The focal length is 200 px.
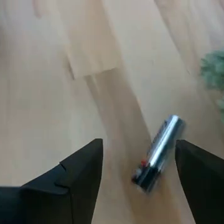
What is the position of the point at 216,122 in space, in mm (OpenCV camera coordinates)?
(75, 7, 139)

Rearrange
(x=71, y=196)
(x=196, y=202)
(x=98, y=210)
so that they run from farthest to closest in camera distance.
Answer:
1. (x=98, y=210)
2. (x=196, y=202)
3. (x=71, y=196)

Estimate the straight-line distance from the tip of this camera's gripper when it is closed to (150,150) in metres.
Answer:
0.02

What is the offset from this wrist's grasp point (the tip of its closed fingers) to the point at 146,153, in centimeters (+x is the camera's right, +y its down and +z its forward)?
(0.7, 0.8, 2.3)

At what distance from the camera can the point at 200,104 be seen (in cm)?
14.4

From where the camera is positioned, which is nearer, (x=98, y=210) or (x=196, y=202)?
(x=196, y=202)

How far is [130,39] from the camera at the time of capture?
0.531 feet

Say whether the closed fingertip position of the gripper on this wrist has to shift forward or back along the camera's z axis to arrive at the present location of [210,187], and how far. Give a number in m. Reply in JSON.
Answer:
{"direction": "back", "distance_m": 0.040}

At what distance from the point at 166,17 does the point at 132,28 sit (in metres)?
0.03

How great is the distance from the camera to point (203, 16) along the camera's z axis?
0.559ft

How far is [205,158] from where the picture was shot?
77 mm

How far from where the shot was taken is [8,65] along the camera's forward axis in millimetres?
154

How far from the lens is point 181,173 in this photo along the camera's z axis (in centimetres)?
9.3

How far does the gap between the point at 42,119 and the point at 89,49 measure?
0.06 m

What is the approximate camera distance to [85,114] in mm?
141

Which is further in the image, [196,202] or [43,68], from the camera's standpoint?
[43,68]

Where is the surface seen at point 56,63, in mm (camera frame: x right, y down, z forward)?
(-42, -36, 154)

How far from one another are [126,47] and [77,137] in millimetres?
80

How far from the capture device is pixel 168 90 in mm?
147

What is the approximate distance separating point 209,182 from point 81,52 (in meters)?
0.13

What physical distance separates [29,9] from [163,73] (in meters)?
0.12

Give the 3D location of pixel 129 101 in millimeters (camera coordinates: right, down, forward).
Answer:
(13, -7, 144)

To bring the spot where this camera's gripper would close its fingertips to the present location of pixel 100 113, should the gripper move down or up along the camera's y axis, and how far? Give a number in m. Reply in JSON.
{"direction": "up", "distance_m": 0.019}

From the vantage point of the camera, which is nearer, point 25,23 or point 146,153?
point 146,153

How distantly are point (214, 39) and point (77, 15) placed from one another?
116 mm

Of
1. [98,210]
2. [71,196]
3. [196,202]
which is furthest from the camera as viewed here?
[98,210]

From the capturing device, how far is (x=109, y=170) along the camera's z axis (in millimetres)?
129
